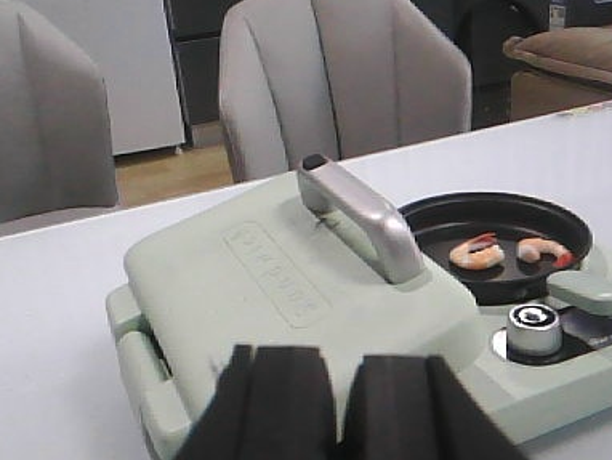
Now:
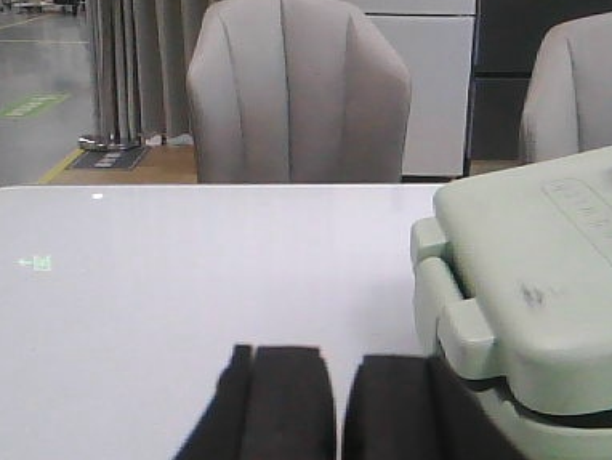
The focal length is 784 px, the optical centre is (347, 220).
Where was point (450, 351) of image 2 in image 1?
[156, 442]
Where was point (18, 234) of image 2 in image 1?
out of view
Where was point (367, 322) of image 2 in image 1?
[85, 396]
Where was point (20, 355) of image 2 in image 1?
out of view
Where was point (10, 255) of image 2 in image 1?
out of view
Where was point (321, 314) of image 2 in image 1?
[35, 400]
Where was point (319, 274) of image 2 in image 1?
[28, 350]
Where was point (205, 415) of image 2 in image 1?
on the gripper
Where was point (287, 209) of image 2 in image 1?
out of view
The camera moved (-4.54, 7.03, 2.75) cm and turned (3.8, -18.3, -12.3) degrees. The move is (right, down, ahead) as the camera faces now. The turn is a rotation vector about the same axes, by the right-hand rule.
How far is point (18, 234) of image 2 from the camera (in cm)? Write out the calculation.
In image 1: out of view, so can't triangulate
Depth by eye: about 75.2 cm
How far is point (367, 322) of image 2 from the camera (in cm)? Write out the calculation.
In image 1: (85, 396)
Lens distortion: small
With the camera's turn undone = (85, 396) rotated by (-3.8, 18.3, 12.3) degrees = (306, 408)
Parallax in y = 408 - 322 = 86 px
Pixels from centre = 408 - 220 = 188 px
Depth = (focal length * move down - pixels from centre * move ahead) / parallax = (784 * 7.03 - 188 * 2.75) / 86 = (5511.52 - 517) / 86 = 4994.52 / 86 = 58.1 cm
